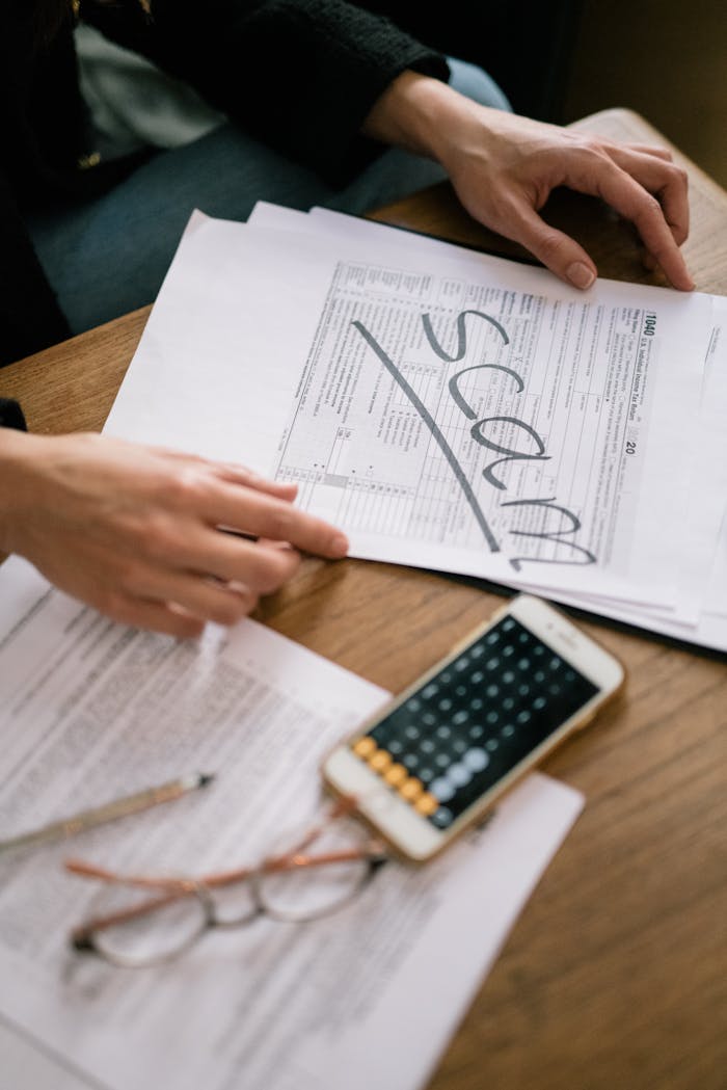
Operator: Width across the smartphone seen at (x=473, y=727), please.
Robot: Around 5.8 centimetres.
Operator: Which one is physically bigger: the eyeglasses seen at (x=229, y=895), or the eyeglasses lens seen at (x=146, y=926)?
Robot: The eyeglasses.
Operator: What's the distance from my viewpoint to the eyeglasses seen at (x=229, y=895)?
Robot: Around 49.0 centimetres.
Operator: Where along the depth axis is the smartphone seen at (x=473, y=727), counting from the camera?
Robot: Around 51.7 centimetres.
